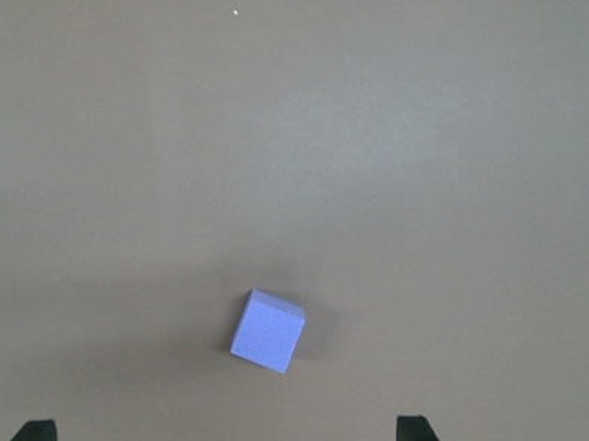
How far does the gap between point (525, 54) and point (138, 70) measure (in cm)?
42.2

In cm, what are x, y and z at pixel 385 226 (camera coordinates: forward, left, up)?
(64.0, -9.9, -0.7)

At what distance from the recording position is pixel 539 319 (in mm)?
652

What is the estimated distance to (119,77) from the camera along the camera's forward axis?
619mm

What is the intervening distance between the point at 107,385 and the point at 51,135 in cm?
28.6

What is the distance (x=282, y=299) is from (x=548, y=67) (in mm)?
385

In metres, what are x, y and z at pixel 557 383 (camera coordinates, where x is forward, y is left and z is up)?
(0.658, -0.295, -0.184)

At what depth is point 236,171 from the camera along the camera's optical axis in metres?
0.630

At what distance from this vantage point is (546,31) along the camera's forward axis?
2.076ft

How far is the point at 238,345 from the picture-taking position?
23.03 inches

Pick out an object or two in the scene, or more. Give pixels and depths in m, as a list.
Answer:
- lone purple block (266, 331): 0.585 m

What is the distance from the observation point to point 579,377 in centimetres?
65.8

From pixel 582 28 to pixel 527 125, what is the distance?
0.119 metres

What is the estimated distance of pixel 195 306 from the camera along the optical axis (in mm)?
637

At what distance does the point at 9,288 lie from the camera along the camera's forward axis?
2.062 ft
